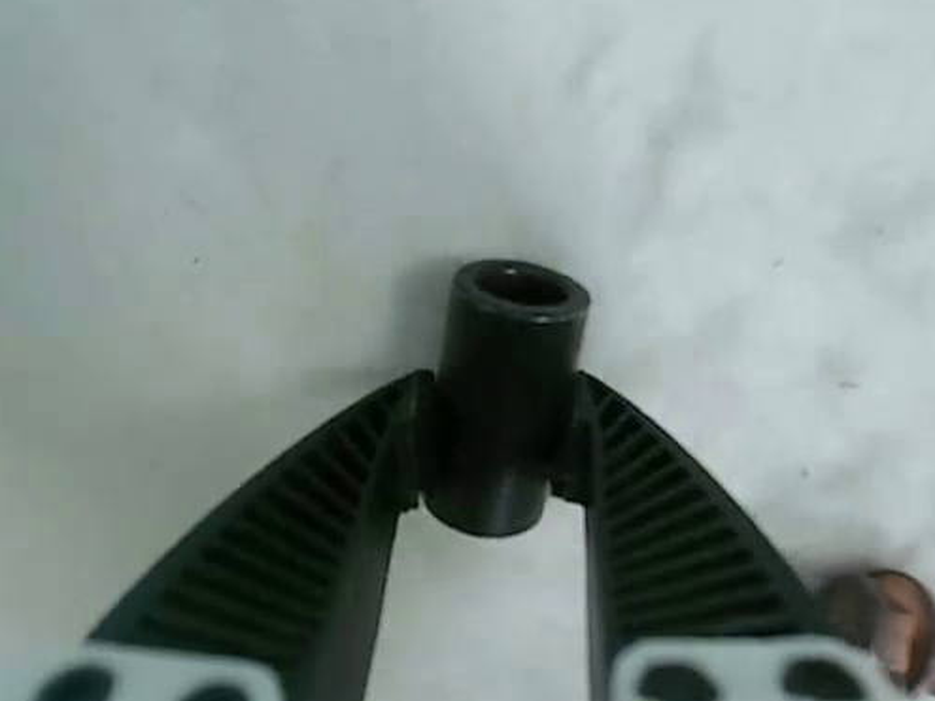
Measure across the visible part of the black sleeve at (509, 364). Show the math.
Real size ≈ 4.4 cm
Endpoints: (485, 535), (524, 262)
Size in the image = sqrt((524 - 485)^2 + (535 - 262)^2) = 276 px
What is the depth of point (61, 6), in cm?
13.1
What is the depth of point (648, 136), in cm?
13.4
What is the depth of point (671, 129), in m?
0.134
